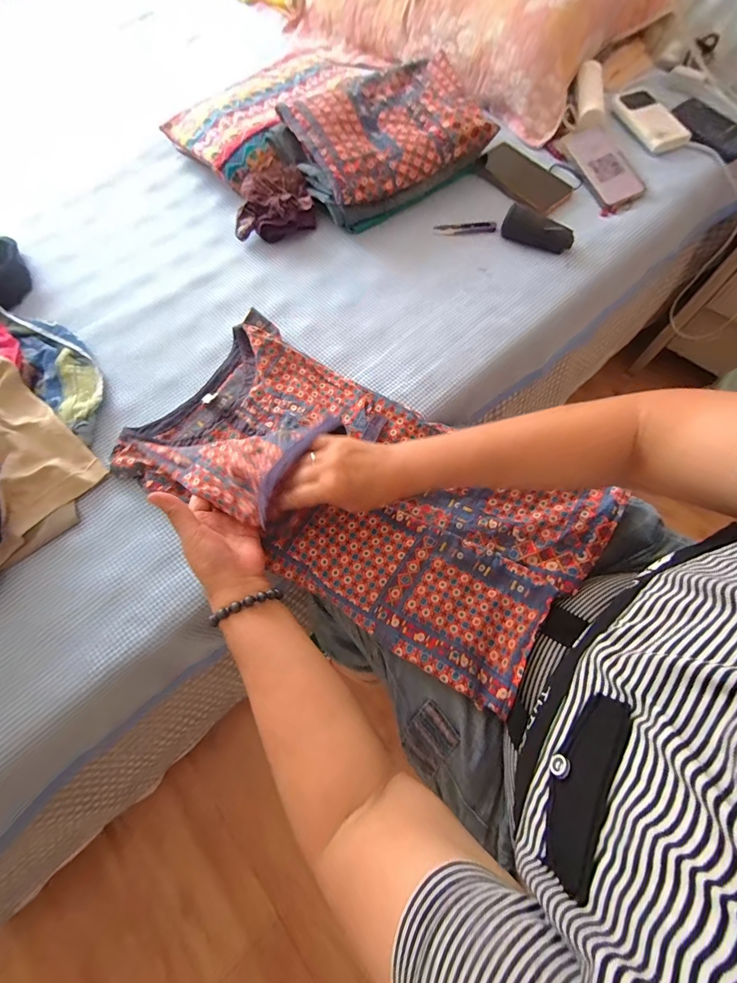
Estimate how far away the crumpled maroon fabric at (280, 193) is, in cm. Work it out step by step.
Edge pixels: (271, 153), (271, 243)
Real size ≈ 15.3 cm
Apparent size = 243 - 153 = 90 px
Focal length ≈ 360 px
Depth = focal length · real size / apparent size = 360 · 15.3 / 90 = 61.2 cm
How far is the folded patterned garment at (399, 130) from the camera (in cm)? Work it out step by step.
Edge pixels: (306, 157), (459, 80)
Real size ≈ 28.6 cm
Apparent size = √((459 - 306)² + (157 - 80)²) = 171 px
Depth = focal length · real size / apparent size = 360 · 28.6 / 171 = 60.2 cm
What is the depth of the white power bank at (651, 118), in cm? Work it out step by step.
Edge pixels: (621, 93), (676, 149)
Real size ≈ 13.8 cm
Apparent size = √((676 - 621)² + (149 - 93)²) = 78 px
Depth = focal length · real size / apparent size = 360 · 13.8 / 78 = 63.7 cm
